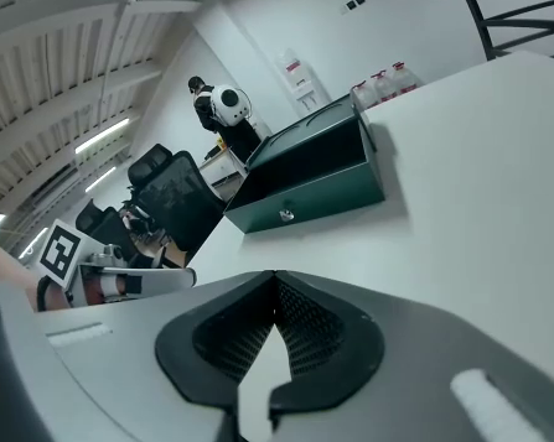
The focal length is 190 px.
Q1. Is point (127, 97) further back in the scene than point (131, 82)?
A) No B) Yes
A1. B)

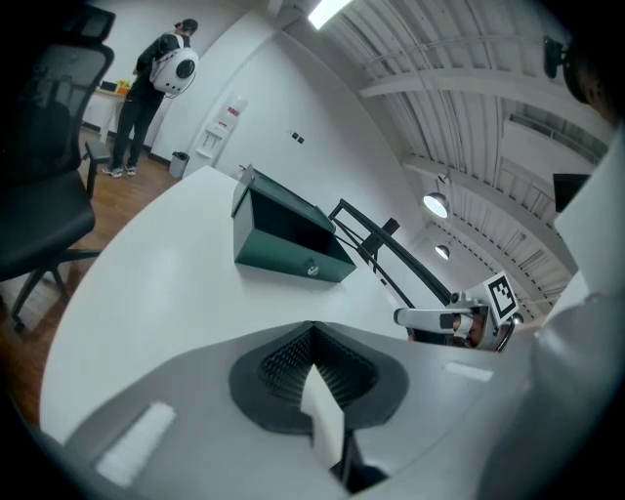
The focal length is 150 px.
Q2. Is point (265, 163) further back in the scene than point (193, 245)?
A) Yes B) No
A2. A)

